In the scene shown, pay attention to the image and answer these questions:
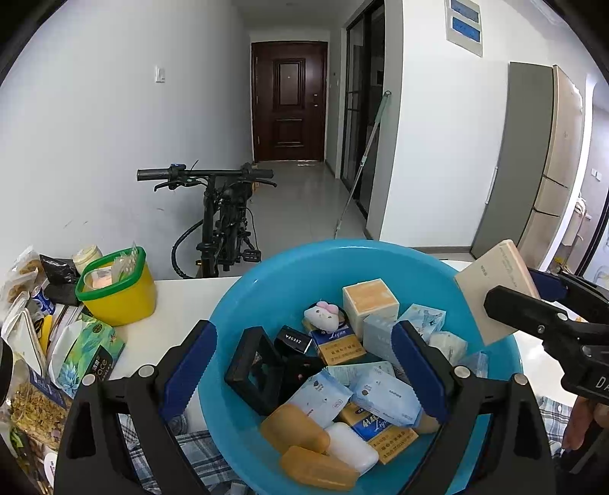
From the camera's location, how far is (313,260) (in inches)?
12.58

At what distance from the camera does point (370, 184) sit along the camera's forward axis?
7.000ft

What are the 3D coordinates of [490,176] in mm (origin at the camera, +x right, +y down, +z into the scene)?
(1451, -630, 1311)

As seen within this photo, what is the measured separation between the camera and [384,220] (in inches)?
60.88

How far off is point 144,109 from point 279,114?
312.5 centimetres

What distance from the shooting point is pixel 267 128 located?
11.201 feet

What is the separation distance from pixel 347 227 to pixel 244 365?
6.381 feet

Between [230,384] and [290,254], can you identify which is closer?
[230,384]

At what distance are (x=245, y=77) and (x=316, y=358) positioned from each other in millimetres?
3572

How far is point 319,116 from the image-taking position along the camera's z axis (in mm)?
3338

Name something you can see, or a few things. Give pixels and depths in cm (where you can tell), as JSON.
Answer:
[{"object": "blue plastic basin", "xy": [267, 289], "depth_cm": 28.0}, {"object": "black bicycle", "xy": [225, 213], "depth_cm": 119.7}, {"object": "tissue pack", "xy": [91, 350]}]

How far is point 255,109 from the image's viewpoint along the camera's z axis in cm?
319.5

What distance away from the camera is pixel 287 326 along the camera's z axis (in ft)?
0.94

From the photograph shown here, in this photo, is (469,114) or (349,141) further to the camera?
(349,141)

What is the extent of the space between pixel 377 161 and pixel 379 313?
1541mm

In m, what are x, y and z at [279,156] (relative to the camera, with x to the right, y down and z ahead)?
(-0.421, -1.720, 3.727)

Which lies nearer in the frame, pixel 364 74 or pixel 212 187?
pixel 212 187

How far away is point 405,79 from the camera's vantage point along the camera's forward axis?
0.97 meters
